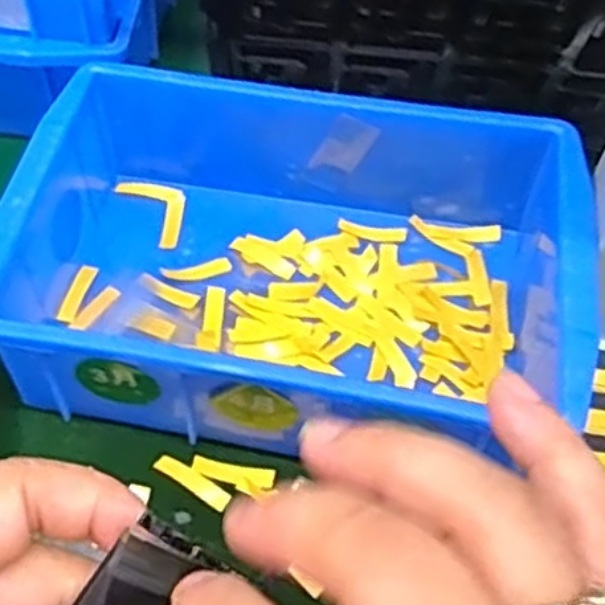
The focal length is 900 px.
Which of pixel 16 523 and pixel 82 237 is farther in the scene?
pixel 82 237

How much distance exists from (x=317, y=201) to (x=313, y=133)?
0.126ft

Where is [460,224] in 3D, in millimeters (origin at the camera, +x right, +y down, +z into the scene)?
(66, -33, 379)

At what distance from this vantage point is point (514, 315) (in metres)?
0.35

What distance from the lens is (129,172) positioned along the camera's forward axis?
15.41 inches

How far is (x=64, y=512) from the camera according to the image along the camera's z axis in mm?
200

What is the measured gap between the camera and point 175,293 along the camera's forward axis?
35.4 cm

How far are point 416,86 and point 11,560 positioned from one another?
0.28 metres

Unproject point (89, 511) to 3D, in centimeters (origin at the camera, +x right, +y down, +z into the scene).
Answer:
(-4.8, 4.7, 20.2)

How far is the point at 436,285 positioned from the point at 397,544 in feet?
0.72

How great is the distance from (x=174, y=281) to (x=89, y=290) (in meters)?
0.03

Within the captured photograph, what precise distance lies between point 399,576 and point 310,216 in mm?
247

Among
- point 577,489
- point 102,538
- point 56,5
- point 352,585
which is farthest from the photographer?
point 56,5

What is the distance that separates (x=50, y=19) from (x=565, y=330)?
0.770ft

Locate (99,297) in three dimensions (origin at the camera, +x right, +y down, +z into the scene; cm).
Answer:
(-8.0, -0.2, 35.1)

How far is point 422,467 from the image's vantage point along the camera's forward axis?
0.552 ft

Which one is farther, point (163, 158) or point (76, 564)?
point (163, 158)

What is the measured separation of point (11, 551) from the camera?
19.5cm

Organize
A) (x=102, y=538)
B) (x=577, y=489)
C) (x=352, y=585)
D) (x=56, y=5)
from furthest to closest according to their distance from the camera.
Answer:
(x=56, y=5), (x=102, y=538), (x=577, y=489), (x=352, y=585)

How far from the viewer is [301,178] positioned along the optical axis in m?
0.38

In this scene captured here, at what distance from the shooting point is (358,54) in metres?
0.38

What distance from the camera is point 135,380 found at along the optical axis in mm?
303
